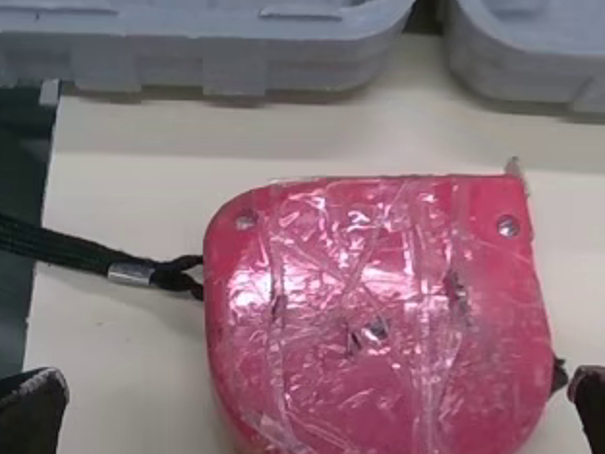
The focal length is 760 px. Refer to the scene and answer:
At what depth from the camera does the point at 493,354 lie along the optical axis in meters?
0.113

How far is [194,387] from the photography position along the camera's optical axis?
128 millimetres

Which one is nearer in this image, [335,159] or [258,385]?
[258,385]

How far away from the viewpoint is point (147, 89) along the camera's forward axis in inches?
6.20

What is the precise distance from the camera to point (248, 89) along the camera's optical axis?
0.490 ft

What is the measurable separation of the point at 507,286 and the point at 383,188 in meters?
0.025

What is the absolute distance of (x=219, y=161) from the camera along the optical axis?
0.490ft

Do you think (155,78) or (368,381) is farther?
(155,78)

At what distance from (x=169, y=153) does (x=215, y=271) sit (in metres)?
0.040

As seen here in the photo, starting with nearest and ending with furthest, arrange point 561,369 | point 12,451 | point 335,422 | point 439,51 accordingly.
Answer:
1. point 12,451
2. point 335,422
3. point 561,369
4. point 439,51

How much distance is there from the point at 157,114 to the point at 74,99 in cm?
1.8

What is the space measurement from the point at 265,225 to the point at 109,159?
0.143 ft

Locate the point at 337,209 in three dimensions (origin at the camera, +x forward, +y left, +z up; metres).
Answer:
(0.123, -0.005, 0.003)

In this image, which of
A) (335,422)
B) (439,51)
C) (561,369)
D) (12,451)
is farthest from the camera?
(439,51)

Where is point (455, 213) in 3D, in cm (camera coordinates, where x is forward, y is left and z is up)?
(12.4, -2.5, 0.2)

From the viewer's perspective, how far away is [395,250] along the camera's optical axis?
0.120 m

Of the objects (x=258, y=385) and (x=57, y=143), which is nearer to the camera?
(x=258, y=385)

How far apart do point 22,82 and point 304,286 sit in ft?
0.242

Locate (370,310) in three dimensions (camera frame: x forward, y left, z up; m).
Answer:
(0.115, -0.010, -0.013)

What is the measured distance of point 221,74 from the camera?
146 millimetres

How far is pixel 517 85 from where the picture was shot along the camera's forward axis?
151 mm

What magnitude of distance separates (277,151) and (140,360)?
4.9 cm

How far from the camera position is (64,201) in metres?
0.142
